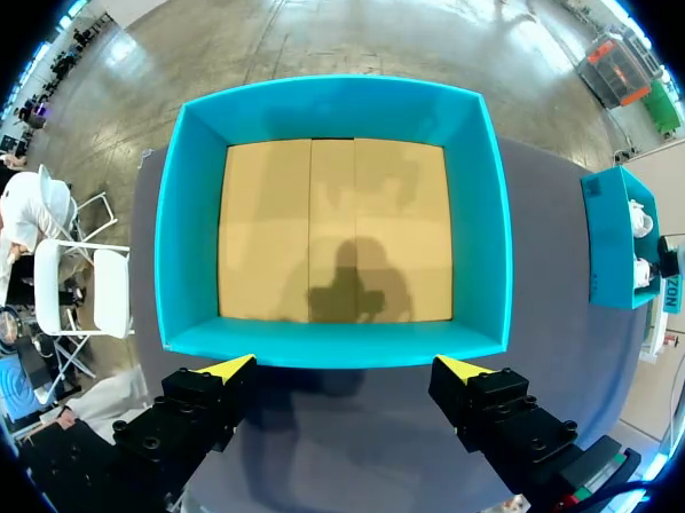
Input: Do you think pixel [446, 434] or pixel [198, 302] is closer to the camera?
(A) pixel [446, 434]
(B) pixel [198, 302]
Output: (B) pixel [198, 302]
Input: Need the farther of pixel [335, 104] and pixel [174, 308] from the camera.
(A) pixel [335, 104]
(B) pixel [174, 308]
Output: (A) pixel [335, 104]
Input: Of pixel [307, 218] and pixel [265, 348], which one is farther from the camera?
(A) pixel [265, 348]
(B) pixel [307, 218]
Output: (B) pixel [307, 218]
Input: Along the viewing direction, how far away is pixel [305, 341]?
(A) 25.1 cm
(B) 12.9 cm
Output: (A) 25.1 cm
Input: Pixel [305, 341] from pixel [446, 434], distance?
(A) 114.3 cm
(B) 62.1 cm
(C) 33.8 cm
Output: (C) 33.8 cm
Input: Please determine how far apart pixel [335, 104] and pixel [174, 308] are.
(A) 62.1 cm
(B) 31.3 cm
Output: (B) 31.3 cm
